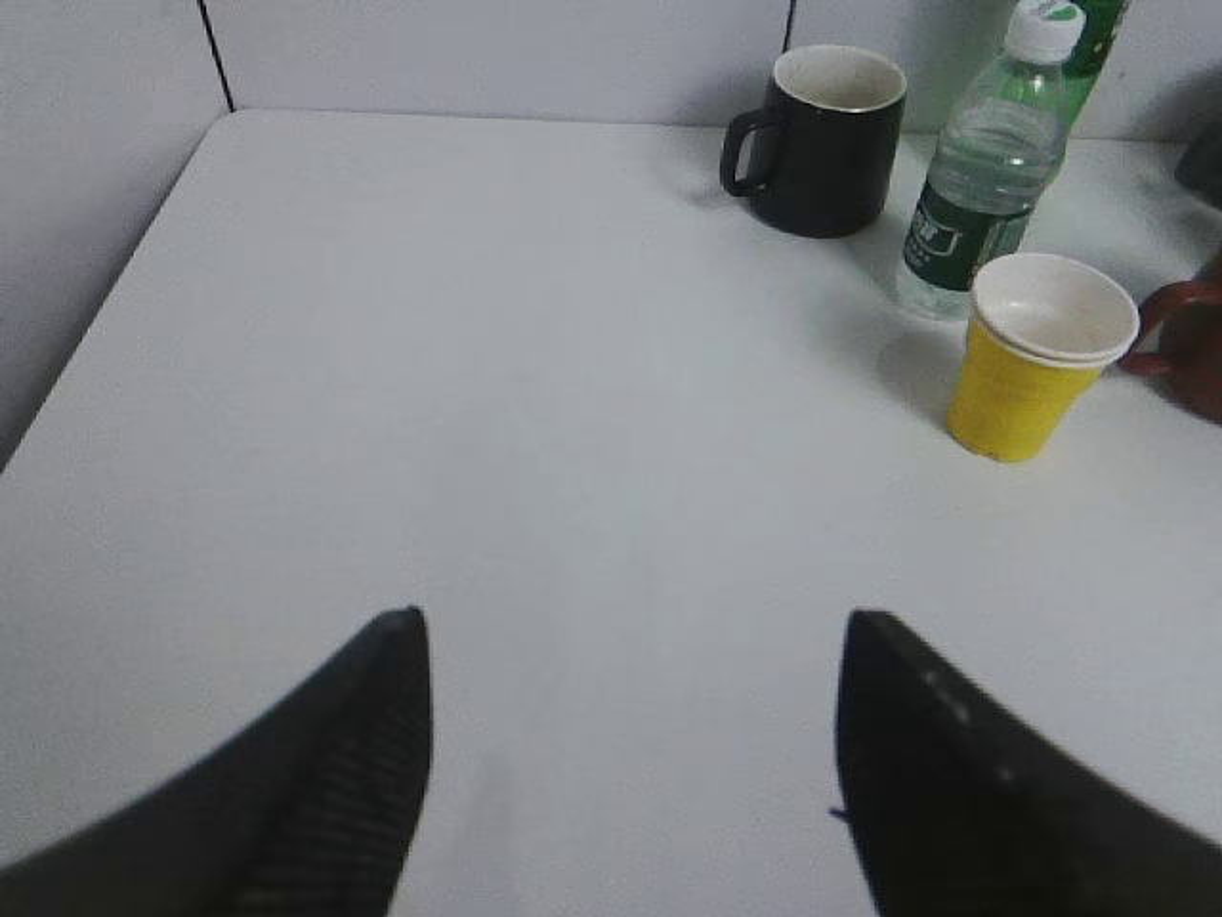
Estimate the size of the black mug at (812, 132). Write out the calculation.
Physical size ≈ 11.6 cm
Edge pixels: (791, 233), (831, 46)
Size in pixels = sqrt((831 - 791)^2 + (233 - 46)^2) = 191 px
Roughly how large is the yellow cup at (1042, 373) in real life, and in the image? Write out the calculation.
Physical size ≈ 9.7 cm
Edge pixels: (1027, 459), (1064, 258)
Size in pixels = sqrt((1064 - 1027)^2 + (459 - 258)^2) = 204 px
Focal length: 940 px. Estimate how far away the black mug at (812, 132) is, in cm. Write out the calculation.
Distance from the camera = focal length * physical size / size in pixels = 940 * 11.6 / 191 = 57.1 cm
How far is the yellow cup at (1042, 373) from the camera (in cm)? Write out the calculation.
Distance from the camera = focal length * physical size / size in pixels = 940 * 9.7 / 204 = 44.7 cm
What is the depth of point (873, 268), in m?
0.57
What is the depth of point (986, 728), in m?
0.09
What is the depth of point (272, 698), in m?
0.37
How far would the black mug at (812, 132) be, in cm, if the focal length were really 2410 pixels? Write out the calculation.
Distance from the camera = focal length * physical size / size in pixels = 2410 * 11.6 / 191 = 146.4 cm
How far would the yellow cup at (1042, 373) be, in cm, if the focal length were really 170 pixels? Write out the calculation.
Distance from the camera = focal length * physical size / size in pixels = 170 * 9.7 / 204 = 8.1 cm
